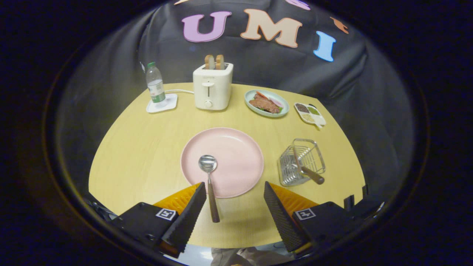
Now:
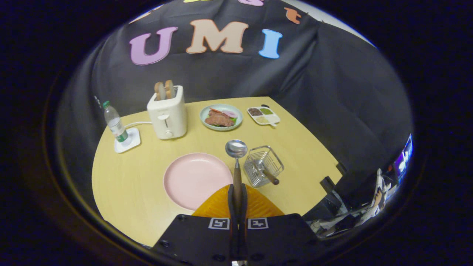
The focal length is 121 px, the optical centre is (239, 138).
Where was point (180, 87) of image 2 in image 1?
[230, 64]
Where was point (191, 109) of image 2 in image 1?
[237, 88]
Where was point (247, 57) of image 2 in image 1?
[300, 54]
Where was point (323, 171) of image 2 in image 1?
[350, 189]
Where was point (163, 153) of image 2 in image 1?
[195, 122]
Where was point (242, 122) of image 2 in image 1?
[287, 114]
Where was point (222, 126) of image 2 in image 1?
[266, 110]
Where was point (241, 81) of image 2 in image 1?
[293, 75]
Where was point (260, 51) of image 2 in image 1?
[314, 51]
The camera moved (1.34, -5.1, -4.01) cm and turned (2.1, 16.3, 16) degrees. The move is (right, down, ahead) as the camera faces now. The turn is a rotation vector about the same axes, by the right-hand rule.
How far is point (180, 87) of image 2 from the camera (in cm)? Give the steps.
Match in image 1: (230, 64)
Lens distortion: too large to triangulate
Depth ≈ 43.7 cm
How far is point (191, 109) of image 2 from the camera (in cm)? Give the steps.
Match in image 1: (237, 88)
Lens distortion: too large to triangulate
Depth ≈ 59.2 cm
